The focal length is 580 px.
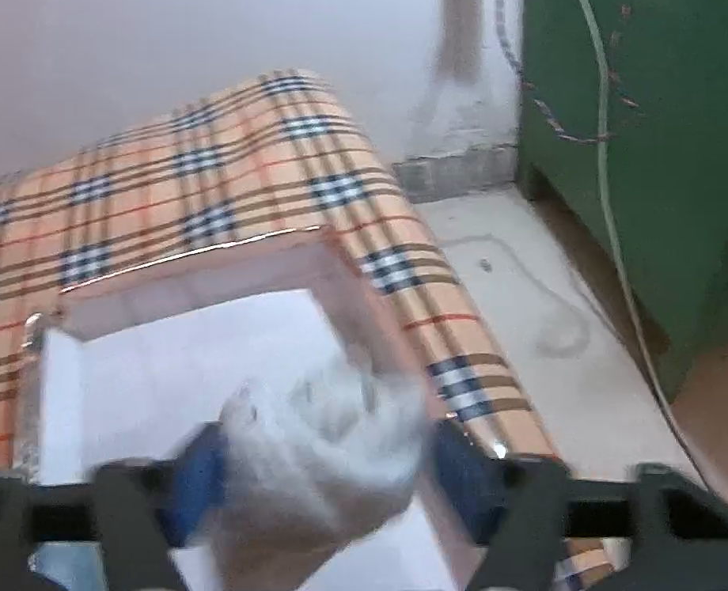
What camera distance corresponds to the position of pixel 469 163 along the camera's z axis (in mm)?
1176

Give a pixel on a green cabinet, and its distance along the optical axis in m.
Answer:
(721, 54), 0.521 m

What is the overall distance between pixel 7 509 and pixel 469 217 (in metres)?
1.130

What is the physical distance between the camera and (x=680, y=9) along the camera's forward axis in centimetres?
55.9

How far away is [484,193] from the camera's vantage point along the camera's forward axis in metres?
1.209

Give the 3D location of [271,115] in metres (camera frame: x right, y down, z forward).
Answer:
(-0.084, -0.168, 0.526)

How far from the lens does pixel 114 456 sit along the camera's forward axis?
27.3 cm

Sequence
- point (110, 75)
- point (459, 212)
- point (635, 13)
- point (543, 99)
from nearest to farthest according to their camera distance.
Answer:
point (635, 13)
point (110, 75)
point (543, 99)
point (459, 212)

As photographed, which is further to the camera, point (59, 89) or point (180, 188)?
point (59, 89)

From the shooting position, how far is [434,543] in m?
0.236

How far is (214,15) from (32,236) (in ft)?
2.018

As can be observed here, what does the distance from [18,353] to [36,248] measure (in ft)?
0.375

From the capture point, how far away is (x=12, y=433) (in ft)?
0.956

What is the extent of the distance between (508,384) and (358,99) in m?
0.849

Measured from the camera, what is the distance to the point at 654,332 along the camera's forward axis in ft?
2.670

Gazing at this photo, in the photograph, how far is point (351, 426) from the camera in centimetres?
12.2

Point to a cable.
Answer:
(602, 93)

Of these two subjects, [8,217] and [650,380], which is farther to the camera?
[650,380]

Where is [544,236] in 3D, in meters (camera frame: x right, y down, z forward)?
(0.346, -0.111, 1.087)
